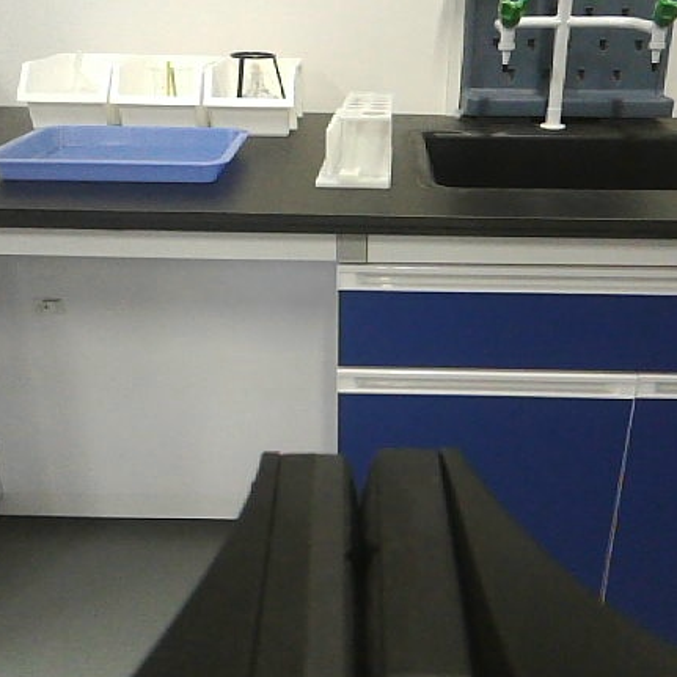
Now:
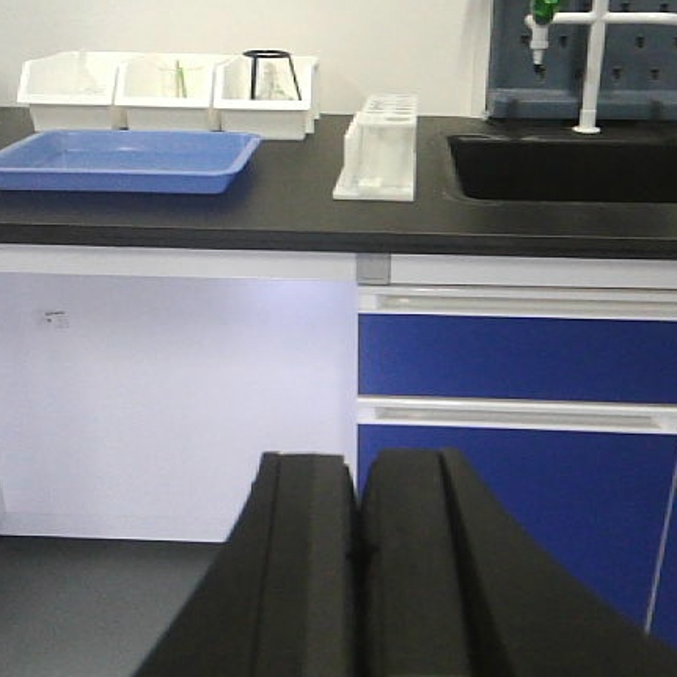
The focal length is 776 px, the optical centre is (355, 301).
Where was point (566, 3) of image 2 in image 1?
[533, 8]
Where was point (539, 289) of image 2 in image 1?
[504, 267]
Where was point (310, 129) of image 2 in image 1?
[293, 126]
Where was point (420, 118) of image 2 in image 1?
[396, 115]
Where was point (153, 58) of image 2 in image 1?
[145, 60]
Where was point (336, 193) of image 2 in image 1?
[319, 182]
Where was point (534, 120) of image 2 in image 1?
[504, 117]
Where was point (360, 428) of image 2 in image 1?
[340, 397]
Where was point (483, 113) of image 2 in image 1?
[456, 111]
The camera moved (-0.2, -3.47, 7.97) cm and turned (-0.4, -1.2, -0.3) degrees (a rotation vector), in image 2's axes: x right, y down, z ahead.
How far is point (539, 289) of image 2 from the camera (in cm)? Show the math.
Match in image 1: (504, 267)
Lens distortion: small
Without the rotation = (504, 267) rotated by (0.4, 1.2, 0.3) degrees = (521, 262)
Disparity in y = 262 - 289 = -27 px
Pixels from centre = 262 - 301 = -39 px
Depth = (focal length · move down - pixels from centre · move ahead) / disparity = (776 · (-3.47) - (-39) · 7.97) / (-27) = (-2692.72 - (-310.83)) / (-27) = -2381.89 / (-27) = 88.2 cm
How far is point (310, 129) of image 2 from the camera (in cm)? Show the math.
Match in image 1: (293, 126)
Lens distortion: small
Without the rotation = (293, 126) rotated by (0.4, 1.2, 0.3) degrees = (310, 120)
Disparity in y = 120 - 129 = -9 px, too small to triangulate
Depth by eye ≈ 130.9 cm
